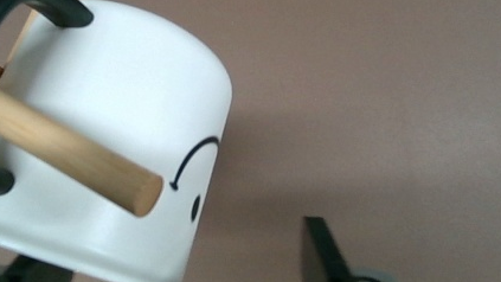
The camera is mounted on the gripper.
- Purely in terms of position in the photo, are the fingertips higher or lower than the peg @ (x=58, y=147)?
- The fingertips are lower in the photo.
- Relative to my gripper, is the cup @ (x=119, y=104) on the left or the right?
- That's left.
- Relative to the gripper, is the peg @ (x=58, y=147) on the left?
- yes
